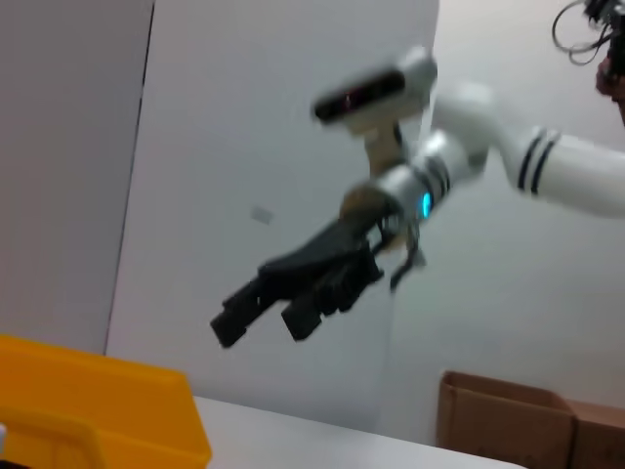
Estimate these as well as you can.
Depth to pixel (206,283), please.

Looks like 84.8 centimeters.

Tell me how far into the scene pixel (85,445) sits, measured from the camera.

Roughly 36.2 centimeters.

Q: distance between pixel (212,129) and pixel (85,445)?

They're about 56.2 centimeters apart.

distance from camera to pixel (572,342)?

Somewhere near 259.6 centimeters.

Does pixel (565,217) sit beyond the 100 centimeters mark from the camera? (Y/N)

Y.

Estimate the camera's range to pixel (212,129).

The camera is 85.0 centimeters from pixel (212,129).

